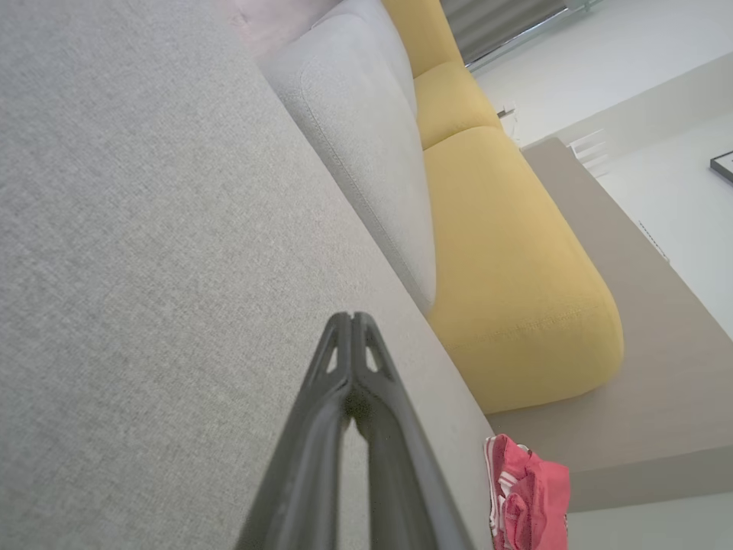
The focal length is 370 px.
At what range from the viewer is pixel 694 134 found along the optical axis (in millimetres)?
1745

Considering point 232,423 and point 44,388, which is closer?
point 44,388

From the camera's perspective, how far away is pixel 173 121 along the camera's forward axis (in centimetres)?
22.0

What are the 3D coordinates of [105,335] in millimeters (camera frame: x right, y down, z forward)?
(-105, 24, 143)

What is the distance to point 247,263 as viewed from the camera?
0.754 feet

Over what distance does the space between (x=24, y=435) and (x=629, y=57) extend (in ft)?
8.871

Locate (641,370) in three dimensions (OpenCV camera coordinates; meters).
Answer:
(0.651, 0.225, 0.887)

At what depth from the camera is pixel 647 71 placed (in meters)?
1.815

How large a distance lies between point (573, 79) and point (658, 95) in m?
0.562

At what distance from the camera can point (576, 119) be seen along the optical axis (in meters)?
1.835

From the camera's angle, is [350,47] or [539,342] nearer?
[539,342]

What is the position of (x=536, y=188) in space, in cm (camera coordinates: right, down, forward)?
(50.9, -26.0, 115.2)

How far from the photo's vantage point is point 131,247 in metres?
0.166

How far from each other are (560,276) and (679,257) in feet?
2.775

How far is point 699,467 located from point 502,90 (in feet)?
7.992

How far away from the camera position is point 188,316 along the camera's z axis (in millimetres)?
180

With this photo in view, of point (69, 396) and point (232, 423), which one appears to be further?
point (232, 423)

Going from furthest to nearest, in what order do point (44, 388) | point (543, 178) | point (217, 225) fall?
point (543, 178)
point (217, 225)
point (44, 388)

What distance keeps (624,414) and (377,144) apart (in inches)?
31.62

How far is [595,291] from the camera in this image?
0.788m

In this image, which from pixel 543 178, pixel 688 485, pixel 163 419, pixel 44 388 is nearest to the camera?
pixel 44 388

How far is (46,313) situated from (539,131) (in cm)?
218.0

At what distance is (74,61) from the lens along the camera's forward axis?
17.4cm
